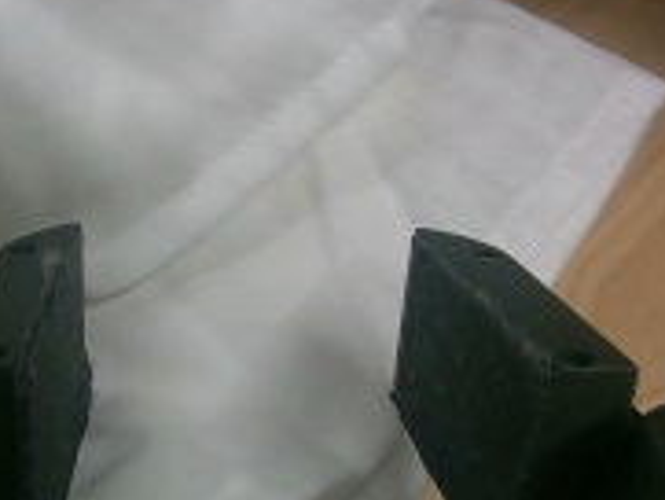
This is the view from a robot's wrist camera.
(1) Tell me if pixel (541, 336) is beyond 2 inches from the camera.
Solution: yes
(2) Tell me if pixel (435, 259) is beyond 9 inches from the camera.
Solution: no
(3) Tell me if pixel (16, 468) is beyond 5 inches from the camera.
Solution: no
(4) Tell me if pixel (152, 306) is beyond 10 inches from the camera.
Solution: no
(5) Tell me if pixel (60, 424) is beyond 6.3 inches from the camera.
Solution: no
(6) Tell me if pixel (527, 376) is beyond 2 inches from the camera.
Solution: yes
